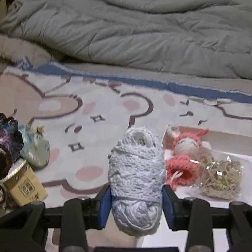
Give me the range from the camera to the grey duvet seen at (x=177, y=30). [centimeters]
Maybe 80.6 cm.

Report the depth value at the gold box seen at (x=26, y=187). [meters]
That's 0.305 m.

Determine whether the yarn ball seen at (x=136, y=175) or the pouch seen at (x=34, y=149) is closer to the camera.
the yarn ball

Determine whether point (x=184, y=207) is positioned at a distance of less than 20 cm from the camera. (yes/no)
yes

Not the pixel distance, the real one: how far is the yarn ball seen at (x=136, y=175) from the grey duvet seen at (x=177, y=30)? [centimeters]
82.5 cm or so.

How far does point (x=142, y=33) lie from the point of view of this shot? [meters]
I'd estimate 0.774 m.

